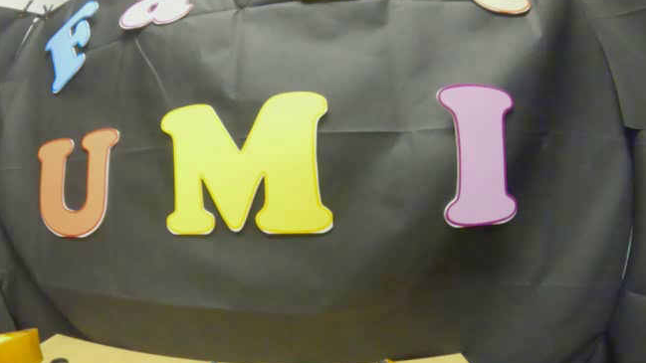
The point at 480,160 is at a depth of 57.0 centimetres.
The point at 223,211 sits 61.2 centimetres from the camera.
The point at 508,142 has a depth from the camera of 57.0 centimetres.
